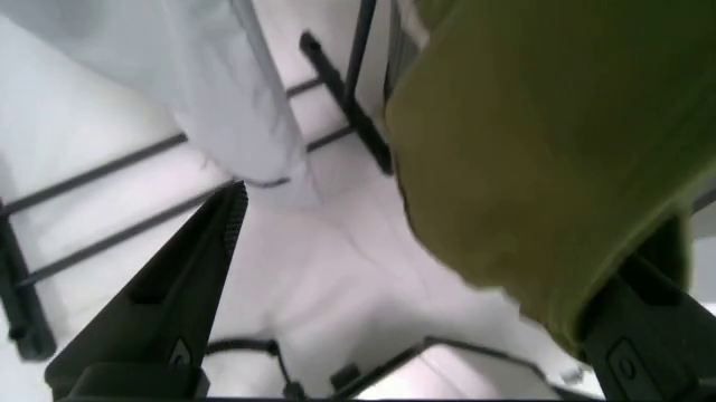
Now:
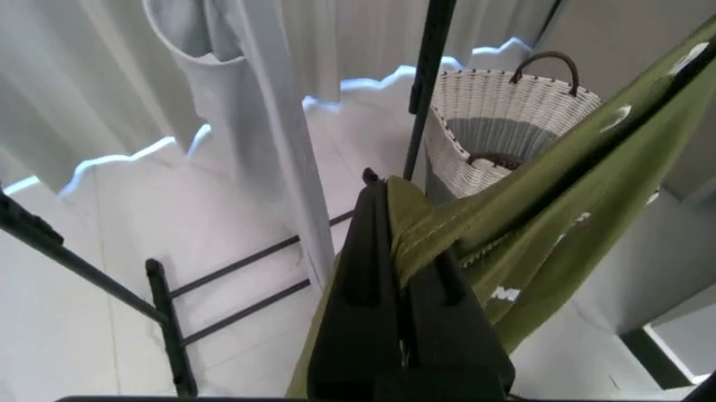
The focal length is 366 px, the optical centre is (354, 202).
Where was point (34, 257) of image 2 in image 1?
out of view
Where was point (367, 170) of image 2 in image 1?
[306, 35]
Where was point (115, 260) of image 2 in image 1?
out of view
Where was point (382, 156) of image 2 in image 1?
[327, 21]
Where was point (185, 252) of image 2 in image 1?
[29, 148]
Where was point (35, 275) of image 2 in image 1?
out of view
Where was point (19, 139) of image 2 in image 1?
out of view
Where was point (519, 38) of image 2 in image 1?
out of view
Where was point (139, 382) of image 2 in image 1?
out of view
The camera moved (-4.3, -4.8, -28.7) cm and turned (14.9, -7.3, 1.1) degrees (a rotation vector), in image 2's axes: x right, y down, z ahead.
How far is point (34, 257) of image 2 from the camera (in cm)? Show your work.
Same point in image 1: out of view, so can't triangulate
Estimated depth: about 105.9 cm
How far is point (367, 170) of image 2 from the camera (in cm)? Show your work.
Same point in image 1: (306, 35)
Lens distortion: small
Corrected for the turn = (306, 35) rotated by (-14.9, 7.3, -1.1) degrees = (353, 141)
Parallax in y = 141 - 170 = -29 px
Pixels from centre = 141 - 202 = -61 px
Depth = (focal length * move down - pixels from centre * move ahead) / parallax = (366 * (-4.8) - (-61) * (-28.7)) / (-29) = (-1756.8 - 1750.7) / (-29) = -3507.5 / (-29) = 120.9 cm
